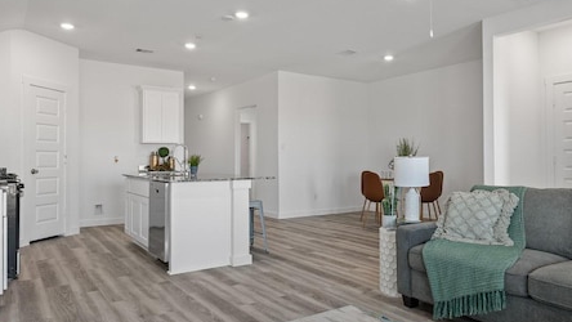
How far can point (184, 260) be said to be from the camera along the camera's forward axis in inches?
165

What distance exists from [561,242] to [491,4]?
8.42ft

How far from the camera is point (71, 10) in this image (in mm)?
4644

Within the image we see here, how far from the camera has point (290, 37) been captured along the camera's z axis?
18.0ft

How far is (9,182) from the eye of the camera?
162 inches

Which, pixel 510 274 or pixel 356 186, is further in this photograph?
pixel 356 186

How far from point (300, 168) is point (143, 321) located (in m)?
5.03

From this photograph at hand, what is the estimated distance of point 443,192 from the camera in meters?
6.91

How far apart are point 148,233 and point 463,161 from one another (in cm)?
475

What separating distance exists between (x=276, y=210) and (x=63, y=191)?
3.21m

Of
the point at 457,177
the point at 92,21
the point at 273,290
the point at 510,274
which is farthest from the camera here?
the point at 457,177

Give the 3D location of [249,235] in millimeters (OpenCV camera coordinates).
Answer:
(-372, 774, 4562)

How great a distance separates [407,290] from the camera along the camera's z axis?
9.74 ft

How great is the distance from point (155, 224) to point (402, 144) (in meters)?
4.62

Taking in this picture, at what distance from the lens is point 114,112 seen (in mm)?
7023

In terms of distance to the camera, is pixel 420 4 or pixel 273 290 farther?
pixel 420 4

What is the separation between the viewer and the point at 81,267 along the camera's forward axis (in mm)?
4444

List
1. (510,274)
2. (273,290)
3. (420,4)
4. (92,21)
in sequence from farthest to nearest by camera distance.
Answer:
(92,21) > (420,4) > (273,290) > (510,274)

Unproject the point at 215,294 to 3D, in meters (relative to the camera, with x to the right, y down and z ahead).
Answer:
(-0.55, 1.06, 3.50)

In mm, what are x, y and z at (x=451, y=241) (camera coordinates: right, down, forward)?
(1143, 555, 2872)

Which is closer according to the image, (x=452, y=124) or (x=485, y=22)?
(x=485, y=22)

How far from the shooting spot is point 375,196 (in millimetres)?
6543

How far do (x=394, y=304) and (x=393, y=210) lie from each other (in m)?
0.74
